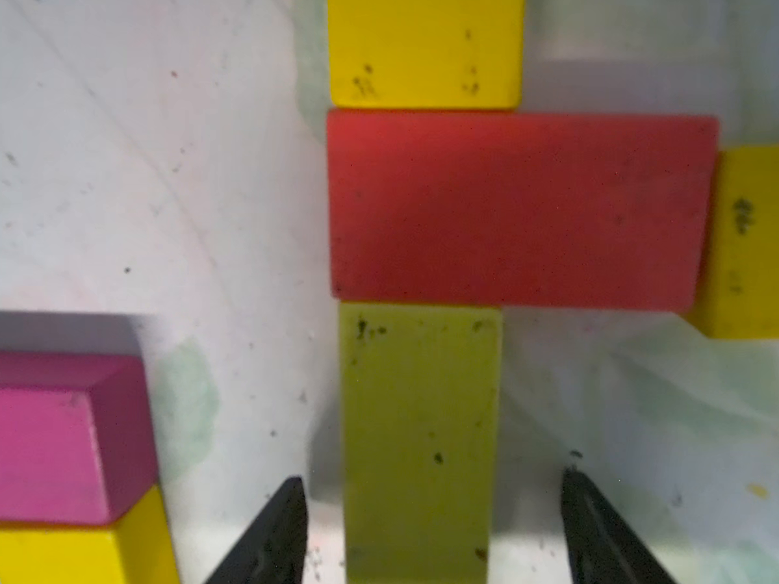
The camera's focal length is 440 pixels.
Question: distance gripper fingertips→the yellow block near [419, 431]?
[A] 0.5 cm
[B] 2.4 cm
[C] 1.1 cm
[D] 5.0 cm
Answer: [B]

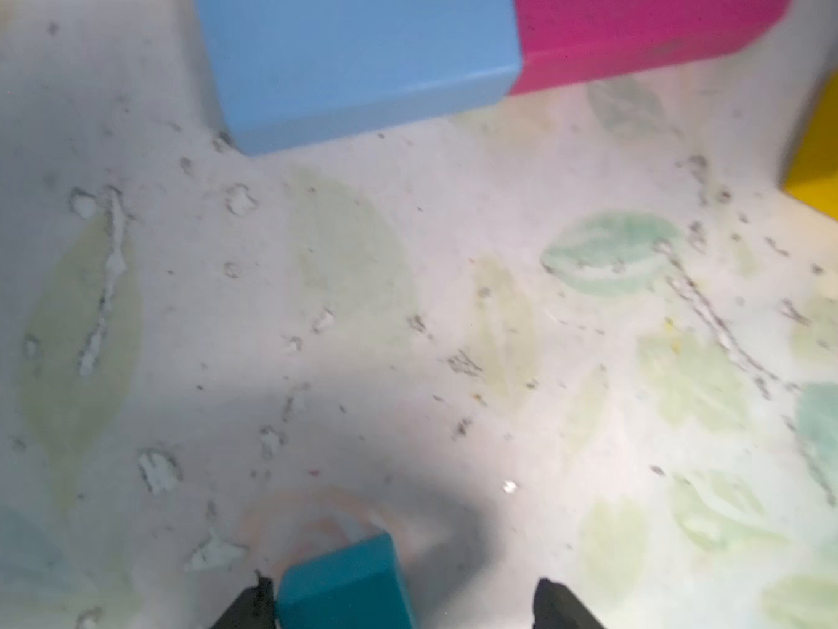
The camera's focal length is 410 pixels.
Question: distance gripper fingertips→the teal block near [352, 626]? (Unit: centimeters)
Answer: 1.5 cm

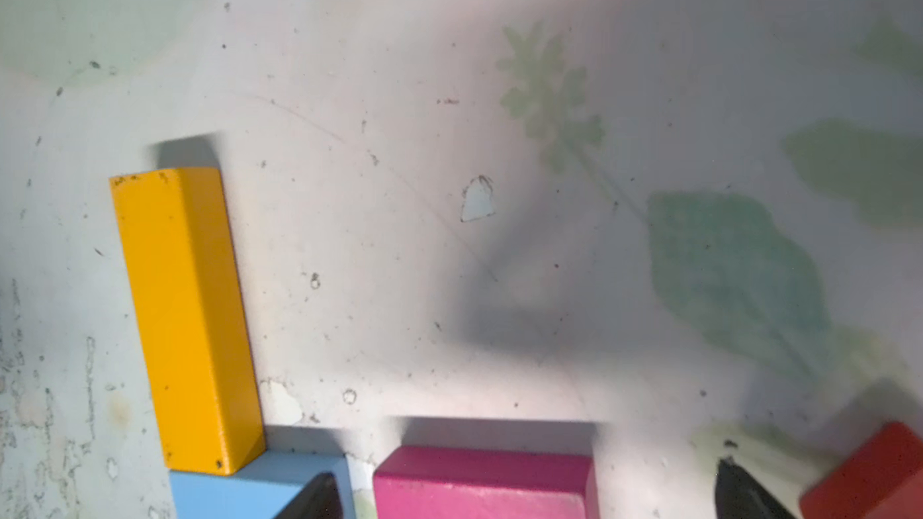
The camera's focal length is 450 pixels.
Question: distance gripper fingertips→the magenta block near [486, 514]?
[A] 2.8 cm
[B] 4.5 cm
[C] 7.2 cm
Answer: [A]

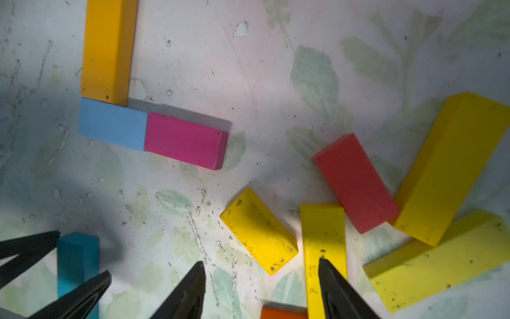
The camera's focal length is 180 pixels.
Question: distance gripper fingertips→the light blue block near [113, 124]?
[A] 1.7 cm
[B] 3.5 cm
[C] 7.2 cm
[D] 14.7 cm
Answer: [D]

